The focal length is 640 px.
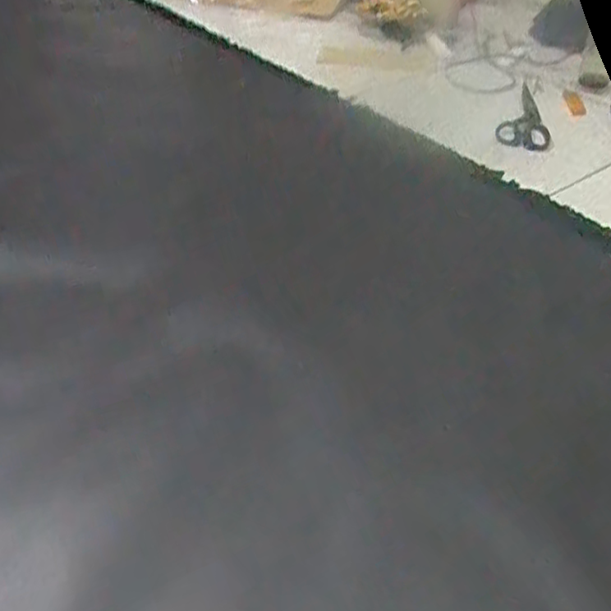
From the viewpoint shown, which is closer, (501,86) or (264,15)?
(501,86)

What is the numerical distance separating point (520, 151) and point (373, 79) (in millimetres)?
377

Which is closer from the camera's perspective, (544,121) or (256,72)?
(544,121)

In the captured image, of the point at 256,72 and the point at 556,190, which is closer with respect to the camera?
the point at 556,190

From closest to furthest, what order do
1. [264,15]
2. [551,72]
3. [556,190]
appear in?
[556,190] → [551,72] → [264,15]

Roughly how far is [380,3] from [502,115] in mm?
517

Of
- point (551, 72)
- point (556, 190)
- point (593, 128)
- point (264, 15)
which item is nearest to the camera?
point (556, 190)

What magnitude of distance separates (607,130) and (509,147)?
173mm

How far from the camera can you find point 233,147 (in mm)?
1280

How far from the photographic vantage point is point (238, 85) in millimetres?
1241

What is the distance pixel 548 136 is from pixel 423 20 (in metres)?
0.529

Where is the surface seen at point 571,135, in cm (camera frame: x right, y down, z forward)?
(40.3, -25.6, 97.5)

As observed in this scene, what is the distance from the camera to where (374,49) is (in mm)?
1303

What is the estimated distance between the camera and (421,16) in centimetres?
135.4

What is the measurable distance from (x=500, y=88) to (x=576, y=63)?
0.225 m

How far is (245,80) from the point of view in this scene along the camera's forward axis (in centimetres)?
124.4

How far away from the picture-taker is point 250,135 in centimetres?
130.3

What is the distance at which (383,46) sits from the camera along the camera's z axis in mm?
1317

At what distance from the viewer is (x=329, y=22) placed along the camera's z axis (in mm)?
1367

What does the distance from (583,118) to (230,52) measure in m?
0.617

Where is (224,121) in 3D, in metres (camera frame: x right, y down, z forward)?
(-0.159, -0.362, 1.266)

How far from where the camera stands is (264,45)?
1.232 m

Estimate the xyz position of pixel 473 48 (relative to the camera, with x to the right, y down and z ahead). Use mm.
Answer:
(342, -525, 1314)
